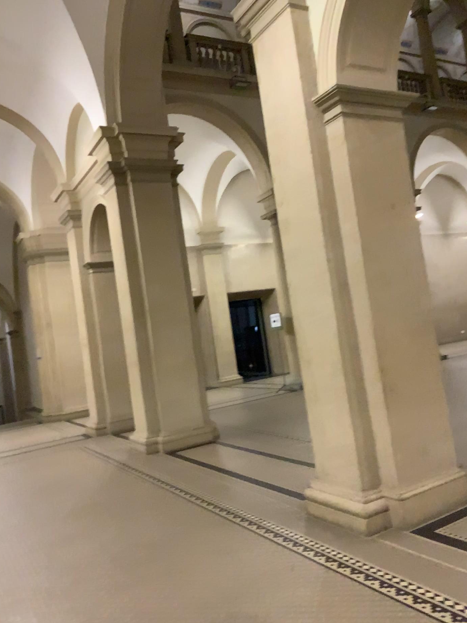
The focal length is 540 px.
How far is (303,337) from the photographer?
4320mm

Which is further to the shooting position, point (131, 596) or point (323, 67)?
point (323, 67)

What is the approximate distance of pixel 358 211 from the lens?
3.94 metres

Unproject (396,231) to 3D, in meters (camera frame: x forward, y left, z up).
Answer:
(4.04, -1.22, 0.60)

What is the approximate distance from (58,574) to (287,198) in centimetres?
325

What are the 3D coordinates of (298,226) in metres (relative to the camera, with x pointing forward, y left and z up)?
(4.23, -0.51, 0.67)

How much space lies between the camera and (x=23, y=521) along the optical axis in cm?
500

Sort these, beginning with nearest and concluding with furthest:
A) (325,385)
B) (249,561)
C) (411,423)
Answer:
(249,561)
(411,423)
(325,385)

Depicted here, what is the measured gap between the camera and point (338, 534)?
3810 millimetres

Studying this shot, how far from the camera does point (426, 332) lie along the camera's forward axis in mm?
4088

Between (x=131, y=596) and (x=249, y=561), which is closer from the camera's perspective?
(x=131, y=596)

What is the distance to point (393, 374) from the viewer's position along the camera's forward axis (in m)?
3.90

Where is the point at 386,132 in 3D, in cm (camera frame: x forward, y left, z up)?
(406, -116, 135)

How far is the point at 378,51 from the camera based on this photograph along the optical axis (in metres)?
4.05

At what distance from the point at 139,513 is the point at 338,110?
378 centimetres

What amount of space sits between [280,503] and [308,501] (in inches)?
9.5

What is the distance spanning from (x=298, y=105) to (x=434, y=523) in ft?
10.5

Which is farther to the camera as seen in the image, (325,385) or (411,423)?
(325,385)

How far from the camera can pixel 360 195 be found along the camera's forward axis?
3.95 m

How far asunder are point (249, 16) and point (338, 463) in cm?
371

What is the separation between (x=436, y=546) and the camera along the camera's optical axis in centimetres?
344

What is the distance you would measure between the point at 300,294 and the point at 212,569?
6.76ft

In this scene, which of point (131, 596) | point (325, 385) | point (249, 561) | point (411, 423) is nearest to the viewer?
point (131, 596)
